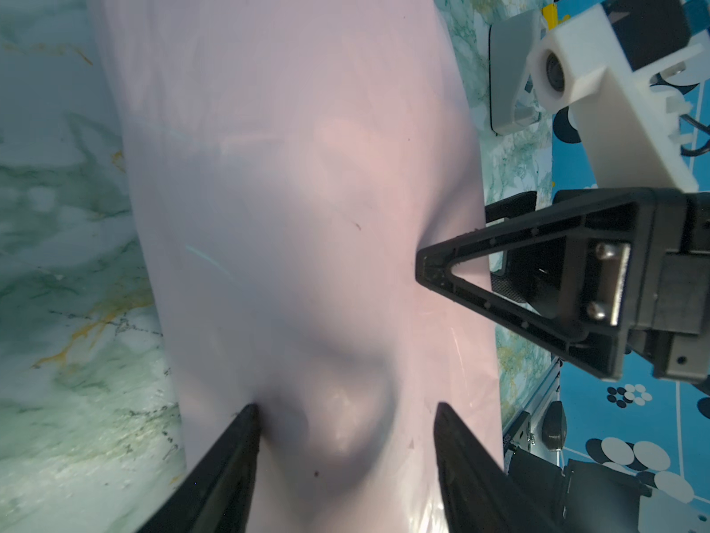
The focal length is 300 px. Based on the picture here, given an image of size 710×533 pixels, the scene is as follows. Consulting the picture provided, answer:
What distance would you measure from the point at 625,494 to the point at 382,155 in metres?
0.455

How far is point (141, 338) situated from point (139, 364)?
1.1 centimetres

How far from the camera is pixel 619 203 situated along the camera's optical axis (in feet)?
0.348

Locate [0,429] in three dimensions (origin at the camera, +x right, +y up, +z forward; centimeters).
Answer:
(-12.2, -5.2, 10.0)

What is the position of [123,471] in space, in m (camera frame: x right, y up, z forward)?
(-0.099, -0.081, 0.126)

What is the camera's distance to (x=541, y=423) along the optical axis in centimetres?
56.5

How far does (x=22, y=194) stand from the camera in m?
0.098

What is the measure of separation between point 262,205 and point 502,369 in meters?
0.450

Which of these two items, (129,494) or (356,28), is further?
(129,494)

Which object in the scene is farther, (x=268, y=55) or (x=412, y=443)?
(x=412, y=443)

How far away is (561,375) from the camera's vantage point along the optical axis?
2.169 feet

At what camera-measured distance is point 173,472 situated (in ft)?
0.461

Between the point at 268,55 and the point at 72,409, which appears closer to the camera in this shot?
the point at 268,55

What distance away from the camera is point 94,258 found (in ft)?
0.370

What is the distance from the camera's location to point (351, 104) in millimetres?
92

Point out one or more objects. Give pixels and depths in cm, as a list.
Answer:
- paper [292, 208]: 8.9 cm

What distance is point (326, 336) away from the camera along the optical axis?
3.75 inches

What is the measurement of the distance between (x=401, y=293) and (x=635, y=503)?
0.413 metres
